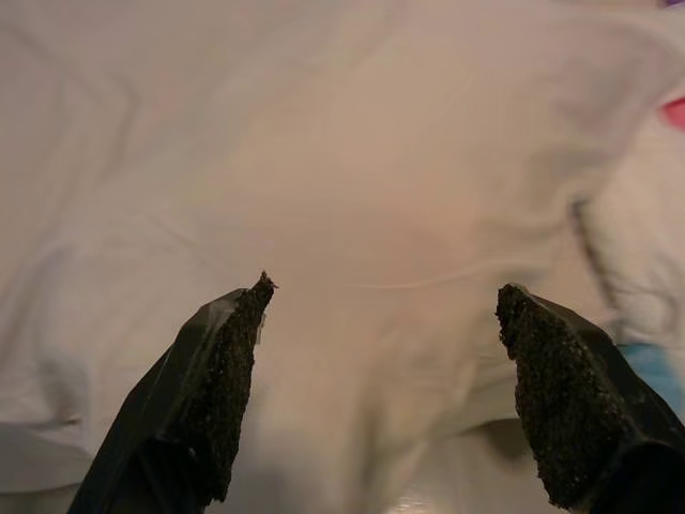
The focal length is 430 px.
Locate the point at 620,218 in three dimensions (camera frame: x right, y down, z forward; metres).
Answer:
(0.242, -0.029, 0.374)

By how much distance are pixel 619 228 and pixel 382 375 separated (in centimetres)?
27.1

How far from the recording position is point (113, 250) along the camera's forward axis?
0.26 meters

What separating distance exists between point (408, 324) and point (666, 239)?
0.854 ft

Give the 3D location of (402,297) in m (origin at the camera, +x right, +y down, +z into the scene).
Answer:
(0.036, 0.026, 0.251)

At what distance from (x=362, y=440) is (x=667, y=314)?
287 mm

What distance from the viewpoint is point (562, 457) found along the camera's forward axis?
0.08m

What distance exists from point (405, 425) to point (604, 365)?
0.17m

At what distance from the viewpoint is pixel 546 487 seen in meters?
0.08

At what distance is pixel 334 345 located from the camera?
0.23 metres

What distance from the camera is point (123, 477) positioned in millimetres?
63

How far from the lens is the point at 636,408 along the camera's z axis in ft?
0.23

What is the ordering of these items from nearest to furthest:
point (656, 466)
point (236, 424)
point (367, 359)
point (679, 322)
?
point (656, 466) → point (236, 424) → point (367, 359) → point (679, 322)

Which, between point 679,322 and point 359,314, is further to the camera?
point 679,322

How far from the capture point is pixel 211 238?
254 mm

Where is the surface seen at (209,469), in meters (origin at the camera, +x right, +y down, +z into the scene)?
(-0.023, 0.038, 0.076)

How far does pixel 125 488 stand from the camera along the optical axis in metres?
0.06

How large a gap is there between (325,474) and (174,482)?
15.4 centimetres

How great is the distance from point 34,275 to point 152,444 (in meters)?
0.26

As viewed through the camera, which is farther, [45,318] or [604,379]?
[45,318]

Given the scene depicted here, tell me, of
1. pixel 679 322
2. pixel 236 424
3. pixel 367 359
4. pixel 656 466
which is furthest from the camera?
pixel 679 322

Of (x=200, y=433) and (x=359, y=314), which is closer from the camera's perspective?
(x=200, y=433)

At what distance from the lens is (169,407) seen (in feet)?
0.23
